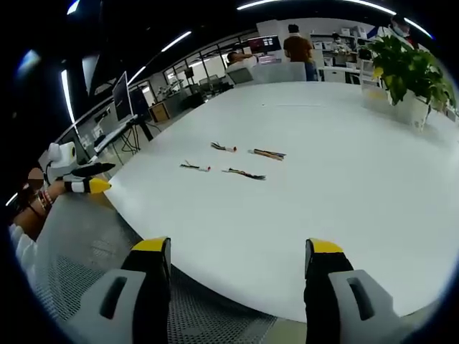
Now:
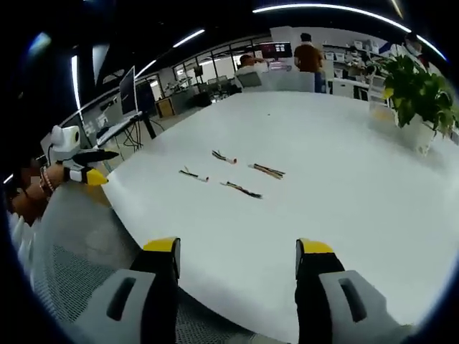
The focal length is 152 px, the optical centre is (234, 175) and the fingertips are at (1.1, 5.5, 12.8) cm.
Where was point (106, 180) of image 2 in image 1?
[109, 186]
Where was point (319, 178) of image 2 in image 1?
[319, 157]
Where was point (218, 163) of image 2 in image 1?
[218, 153]
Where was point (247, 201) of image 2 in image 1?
[250, 184]
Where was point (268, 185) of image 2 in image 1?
[270, 167]
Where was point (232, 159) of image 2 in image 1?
[232, 148]
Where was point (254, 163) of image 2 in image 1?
[254, 149]
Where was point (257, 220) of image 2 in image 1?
[263, 200]
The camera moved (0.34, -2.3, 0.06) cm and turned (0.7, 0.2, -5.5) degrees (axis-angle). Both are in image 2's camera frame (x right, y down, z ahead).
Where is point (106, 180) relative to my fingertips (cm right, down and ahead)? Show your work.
Match in image 1: (109, 186)
Lens distortion: too large to triangulate
Depth by eye ≈ 21.1 cm
Right of the camera ≈ -24.1 cm
Down from the camera ≈ 1.1 cm
Offset = (right, down, depth) - fingertips = (-24.1, 1.1, 21.1) - (1.1, 5.5, 12.8) = (-25.2, -4.4, 8.3) cm
Would the fingertips close on that exact spot? no
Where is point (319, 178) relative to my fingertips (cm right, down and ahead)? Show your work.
Match in image 1: (319, 157)
Lens distortion: too large to triangulate
Depth by eye ≈ 25.2 cm
Right of the camera ≈ 15.9 cm
Down from the camera ≈ 0.6 cm
Offset = (right, down, depth) - fingertips = (15.9, 0.6, 25.2) - (1.1, 5.5, 12.8) = (14.8, -4.9, 12.4) cm
Would the fingertips close on that exact spot? no
